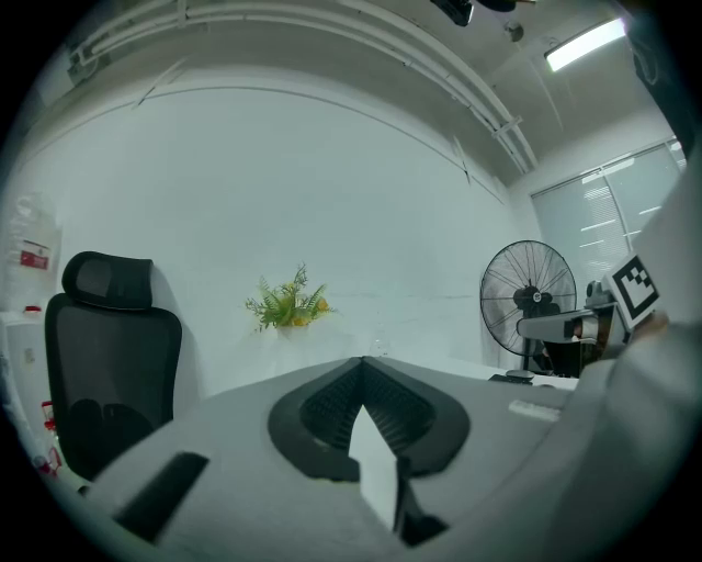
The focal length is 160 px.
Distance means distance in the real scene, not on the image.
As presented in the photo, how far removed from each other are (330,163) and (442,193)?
713 mm

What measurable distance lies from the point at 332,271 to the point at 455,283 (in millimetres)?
680

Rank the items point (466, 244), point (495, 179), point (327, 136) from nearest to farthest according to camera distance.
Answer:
point (327, 136), point (466, 244), point (495, 179)

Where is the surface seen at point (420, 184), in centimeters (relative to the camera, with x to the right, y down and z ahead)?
(37.7, -53.0, 82.7)

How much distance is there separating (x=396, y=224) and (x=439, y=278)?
342mm

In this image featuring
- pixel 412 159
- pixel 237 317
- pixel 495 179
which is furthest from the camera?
pixel 495 179

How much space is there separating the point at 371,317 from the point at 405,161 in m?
0.874

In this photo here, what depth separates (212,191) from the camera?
427 mm

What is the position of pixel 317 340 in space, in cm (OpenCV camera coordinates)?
(-11.8, 20.3, 51.2)

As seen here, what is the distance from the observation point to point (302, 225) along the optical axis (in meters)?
0.543

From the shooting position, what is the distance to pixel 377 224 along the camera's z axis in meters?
0.668

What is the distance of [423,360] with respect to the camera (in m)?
0.668

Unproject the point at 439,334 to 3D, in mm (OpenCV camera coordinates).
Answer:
(411, 270, 725)

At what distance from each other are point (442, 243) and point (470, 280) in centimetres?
31.1

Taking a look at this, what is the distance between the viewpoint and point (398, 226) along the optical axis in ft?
2.331

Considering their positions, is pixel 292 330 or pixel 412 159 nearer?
pixel 292 330

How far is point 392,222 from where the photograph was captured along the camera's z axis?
69.9 centimetres

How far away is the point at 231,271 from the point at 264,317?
24.4cm

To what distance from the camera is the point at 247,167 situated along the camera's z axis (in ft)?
1.583

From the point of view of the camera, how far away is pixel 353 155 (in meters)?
0.675

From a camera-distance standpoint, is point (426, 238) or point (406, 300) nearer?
point (406, 300)

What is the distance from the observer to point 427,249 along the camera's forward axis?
76.4cm
